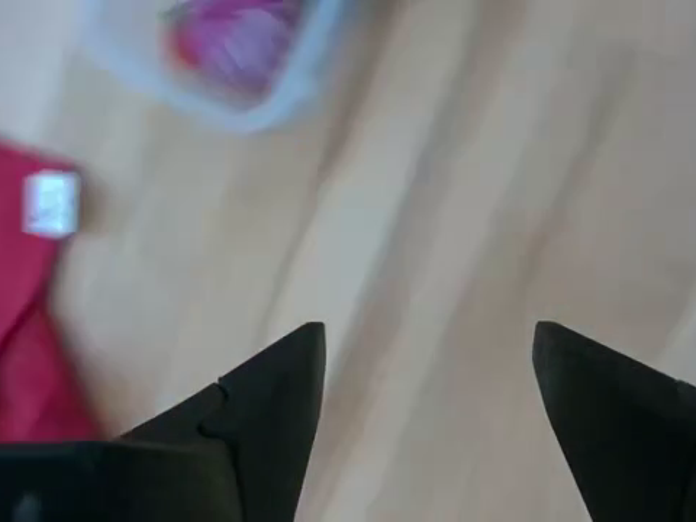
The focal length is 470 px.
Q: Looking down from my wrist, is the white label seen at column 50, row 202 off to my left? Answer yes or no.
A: Yes
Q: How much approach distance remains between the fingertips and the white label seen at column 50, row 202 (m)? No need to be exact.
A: 0.18 meters
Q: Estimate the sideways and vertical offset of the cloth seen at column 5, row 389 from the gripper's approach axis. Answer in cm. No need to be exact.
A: 24 centimeters left / 11 centimeters down
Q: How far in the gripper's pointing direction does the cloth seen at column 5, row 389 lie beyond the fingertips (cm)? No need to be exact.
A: 14 centimeters
